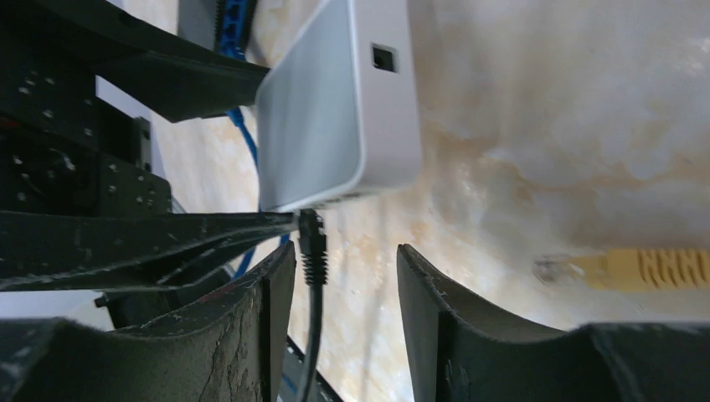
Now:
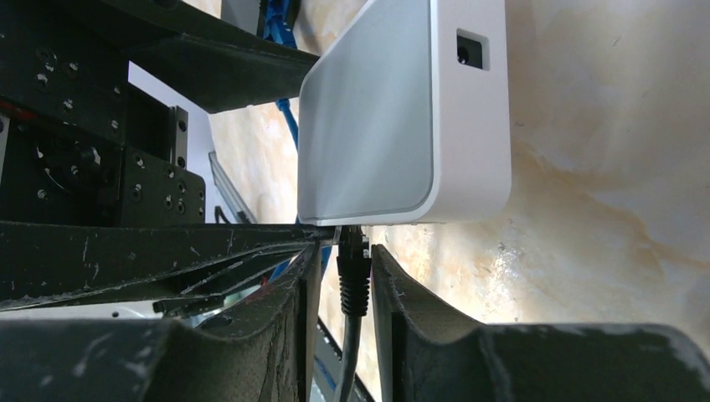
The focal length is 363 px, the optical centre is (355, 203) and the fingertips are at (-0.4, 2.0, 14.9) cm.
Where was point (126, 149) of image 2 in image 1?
[99, 154]
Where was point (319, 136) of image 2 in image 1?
[274, 138]
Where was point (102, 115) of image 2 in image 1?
[76, 123]
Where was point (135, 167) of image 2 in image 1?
[108, 171]
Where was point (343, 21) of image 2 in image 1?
[288, 42]
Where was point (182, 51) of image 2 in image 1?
[148, 66]
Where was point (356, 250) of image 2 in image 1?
[313, 228]
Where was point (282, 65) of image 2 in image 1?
[238, 77]
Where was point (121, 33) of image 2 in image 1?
[91, 49]
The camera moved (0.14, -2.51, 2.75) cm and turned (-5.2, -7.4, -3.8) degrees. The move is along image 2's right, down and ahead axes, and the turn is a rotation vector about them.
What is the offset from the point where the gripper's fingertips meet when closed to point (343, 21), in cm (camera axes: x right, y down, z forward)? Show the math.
Match in image 1: (288, 42)
Lens distortion: small
Corrected for the turn = (288, 42) rotated by (5.2, 7.4, 3.8) degrees = (346, 1)
Parallax in y = 1 − 21 = -20 px
Pixels from centre = 1 − 203 = -202 px
Depth = (focal length × move down − pixels from centre × move ahead) ÷ parallax = (363 × (-2.51) − (-202) × 2.75) ÷ (-20) = (-911.13 − (-555.5)) ÷ (-20) = -355.63 ÷ (-20) = 17.8 cm
Right of the camera = (x − centre x) × depth ÷ focal length = (343 − 355) × 17.8 ÷ 363 = -0.6 cm
Down from the camera = (y − centre y) × depth ÷ focal length = (21 − 203) × 17.8 ÷ 363 = -8.9 cm
From the fingertips = (right, down, depth) − fingertips = (-0.6, -8.9, 17.8) − (-0.4, 2.0, 14.9) = (-0.2, -10.9, 2.9) cm
Between the fingers? no
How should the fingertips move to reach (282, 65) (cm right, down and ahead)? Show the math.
Match in image 1: (238, 77)
Lens distortion: small
Corrected for the turn = (238, 77) rotated by (5.2, 7.4, 3.8) degrees = (294, 37)
Parallax in y = 37 − 65 = -28 px
Pixels from centre = 37 − 203 = -166 px
Depth = (focal length × move down − pixels from centre × move ahead) ÷ parallax = (363 × (-2.51) − (-166) × 2.75) ÷ (-28) = (-911.13 − (-456.5)) ÷ (-28) = -454.63 ÷ (-28) = 16.2 cm
Right of the camera = (x − centre x) × depth ÷ focal length = (282 − 355) × 16.2 ÷ 363 = -3.3 cm
Down from the camera = (y − centre y) × depth ÷ focal length = (65 − 203) × 16.2 ÷ 363 = -6.2 cm
From the fingertips = (right, down, depth) − fingertips = (-3.3, -6.2, 16.2) − (-0.4, 2.0, 14.9) = (-2.9, -8.2, 1.3) cm
Between the fingers? no
